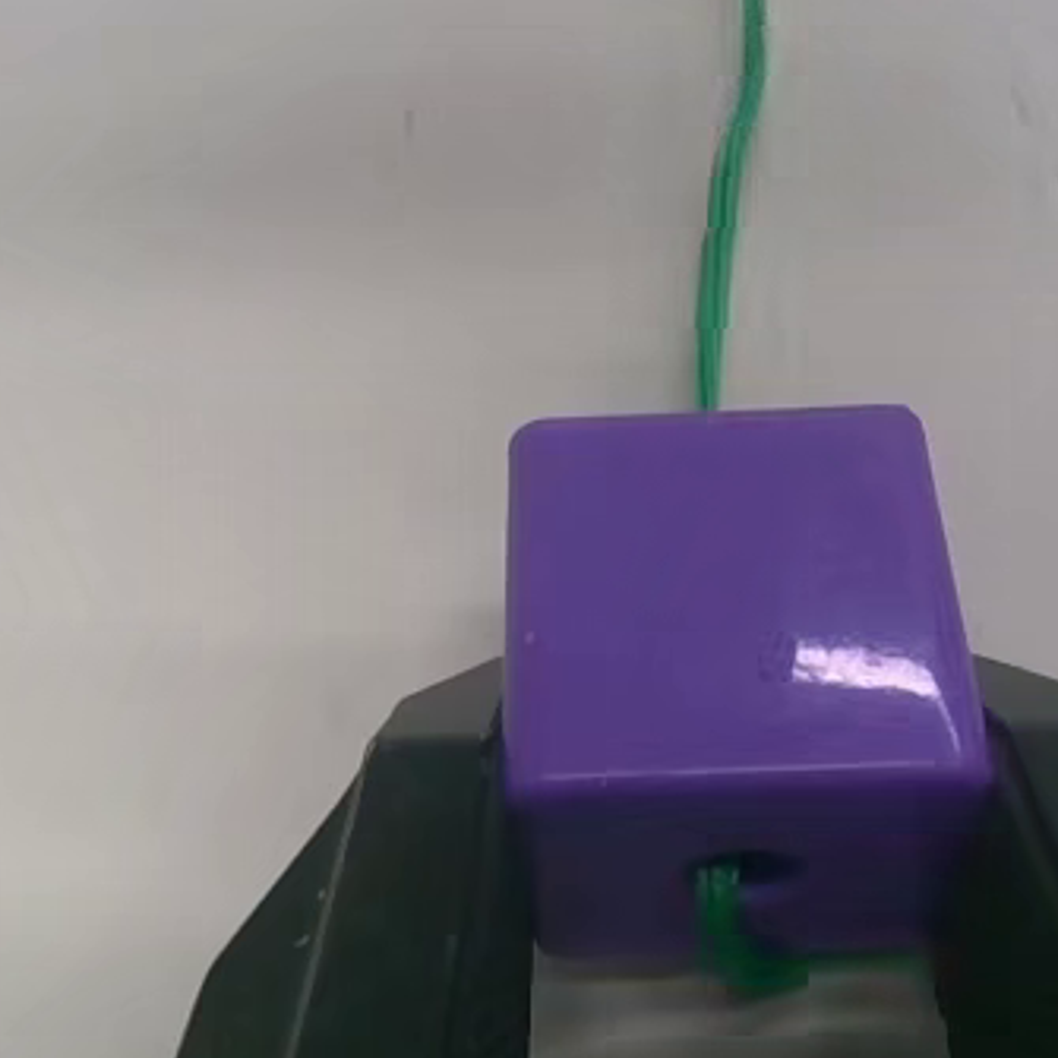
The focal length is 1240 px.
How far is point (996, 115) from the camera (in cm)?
13.7
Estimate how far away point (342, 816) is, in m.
0.070
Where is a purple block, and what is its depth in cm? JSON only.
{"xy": [743, 683], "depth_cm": 7.5}
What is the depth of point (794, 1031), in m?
0.092
